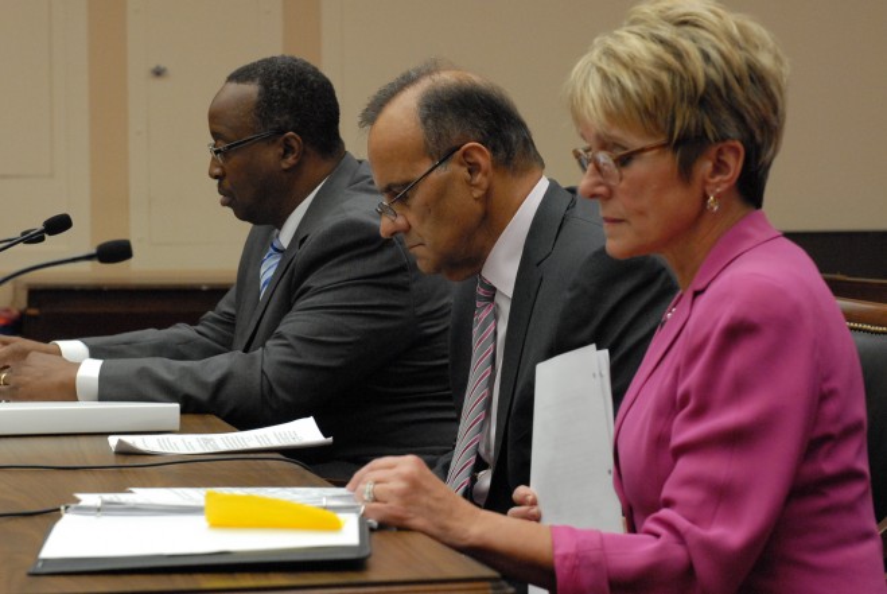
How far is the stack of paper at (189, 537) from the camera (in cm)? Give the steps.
Edge pixels: (44, 539), (368, 526)
Real span ≈ 34.7 cm
Span in pixels = √((368 − 44)² + (539 − 526)²) = 324 px
Focal length ≈ 2570 px
Distance = focal length × real span ÷ span in pixels = 2570 × 34.7 ÷ 324 = 275.2 cm
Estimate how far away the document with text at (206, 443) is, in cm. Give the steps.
Edge pixels: (111, 450), (322, 431)
Real span ≈ 36.2 cm
Span in pixels = √((322 − 111)² + (450 − 431)²) = 212 px
Distance = focal length × real span ÷ span in pixels = 2570 × 36.2 ÷ 212 = 438.8 cm
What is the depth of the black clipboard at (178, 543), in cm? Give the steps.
Edge pixels: (42, 545), (369, 541)
Real span ≈ 33.3 cm
Span in pixels = √((369 − 42)² + (545 − 541)²) = 327 px
Distance = focal length × real span ÷ span in pixels = 2570 × 33.3 ÷ 327 = 261.7 cm
